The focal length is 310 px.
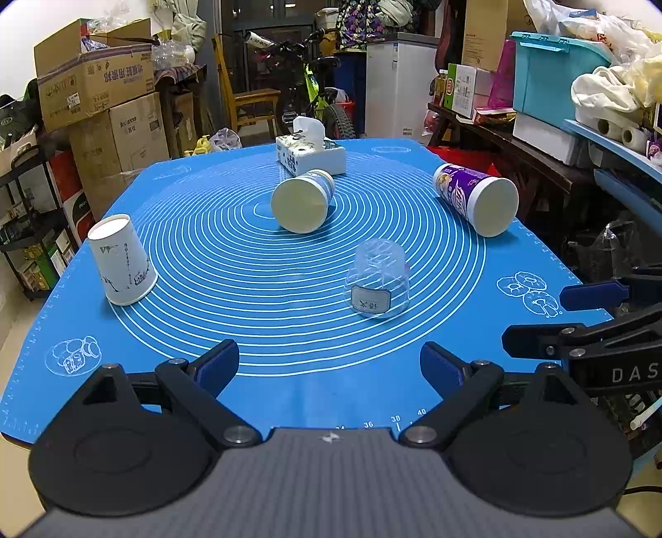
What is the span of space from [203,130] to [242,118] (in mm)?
621

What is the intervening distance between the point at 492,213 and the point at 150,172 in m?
0.695

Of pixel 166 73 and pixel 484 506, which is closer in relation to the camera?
pixel 484 506

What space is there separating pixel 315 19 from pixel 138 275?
3178 millimetres

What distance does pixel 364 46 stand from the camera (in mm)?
1712

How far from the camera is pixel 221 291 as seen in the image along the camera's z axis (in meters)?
0.301

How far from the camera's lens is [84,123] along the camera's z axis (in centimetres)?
75.0

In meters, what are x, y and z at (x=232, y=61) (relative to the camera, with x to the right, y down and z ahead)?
(-0.934, -1.944, 2.312)

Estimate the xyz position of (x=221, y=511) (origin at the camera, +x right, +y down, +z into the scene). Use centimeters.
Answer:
(-1.8, 3.9, 3.6)

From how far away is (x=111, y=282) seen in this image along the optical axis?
0.263m

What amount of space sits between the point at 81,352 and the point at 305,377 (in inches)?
9.00

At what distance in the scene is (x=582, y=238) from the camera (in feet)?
1.857

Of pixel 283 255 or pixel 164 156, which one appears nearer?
pixel 283 255

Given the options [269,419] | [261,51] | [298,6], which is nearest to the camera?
[269,419]

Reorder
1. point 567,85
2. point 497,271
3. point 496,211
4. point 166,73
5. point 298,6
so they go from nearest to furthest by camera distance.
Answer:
point 497,271 → point 496,211 → point 567,85 → point 166,73 → point 298,6

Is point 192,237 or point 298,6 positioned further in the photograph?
point 298,6

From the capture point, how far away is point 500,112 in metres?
0.862

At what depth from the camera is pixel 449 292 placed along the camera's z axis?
0.295 meters

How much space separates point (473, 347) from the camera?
24.1cm

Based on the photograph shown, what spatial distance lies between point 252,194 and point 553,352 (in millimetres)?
460

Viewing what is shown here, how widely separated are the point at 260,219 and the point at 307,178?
99 mm

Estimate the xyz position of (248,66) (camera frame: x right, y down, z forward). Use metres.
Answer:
(-0.850, -2.056, 2.553)

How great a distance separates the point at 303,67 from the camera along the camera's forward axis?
1.408 metres
